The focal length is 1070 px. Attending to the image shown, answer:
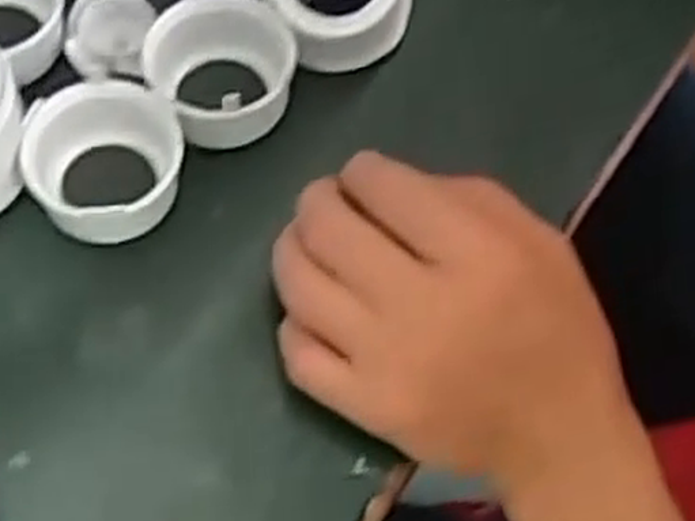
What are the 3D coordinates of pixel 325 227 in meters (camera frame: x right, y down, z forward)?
(-0.007, -0.010, 0.346)

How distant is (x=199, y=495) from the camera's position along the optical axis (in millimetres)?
340

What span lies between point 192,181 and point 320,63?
6.7cm

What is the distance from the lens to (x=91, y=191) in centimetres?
38.8

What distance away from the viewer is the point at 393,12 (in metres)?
0.396

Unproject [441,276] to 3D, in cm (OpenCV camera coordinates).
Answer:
(2.8, 0.5, 32.3)

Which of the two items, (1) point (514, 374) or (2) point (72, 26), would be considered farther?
(2) point (72, 26)

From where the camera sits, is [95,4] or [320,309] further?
[95,4]

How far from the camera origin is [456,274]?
1.060 ft

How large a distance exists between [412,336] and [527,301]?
0.036m

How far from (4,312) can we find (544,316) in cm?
17.9

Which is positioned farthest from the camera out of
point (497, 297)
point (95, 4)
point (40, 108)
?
point (95, 4)

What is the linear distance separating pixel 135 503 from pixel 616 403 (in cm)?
15.4

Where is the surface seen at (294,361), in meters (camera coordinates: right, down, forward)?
(-0.017, 0.032, 0.336)

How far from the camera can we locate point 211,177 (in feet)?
1.270

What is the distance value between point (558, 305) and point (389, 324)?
5.2cm

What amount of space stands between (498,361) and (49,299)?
153mm

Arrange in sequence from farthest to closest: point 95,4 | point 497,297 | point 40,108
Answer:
point 95,4 > point 40,108 > point 497,297

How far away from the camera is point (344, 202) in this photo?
1.151 feet

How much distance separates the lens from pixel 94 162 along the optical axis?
0.387m

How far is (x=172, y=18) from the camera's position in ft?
1.272

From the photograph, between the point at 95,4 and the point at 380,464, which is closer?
the point at 380,464

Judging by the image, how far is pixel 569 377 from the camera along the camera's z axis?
32.7cm
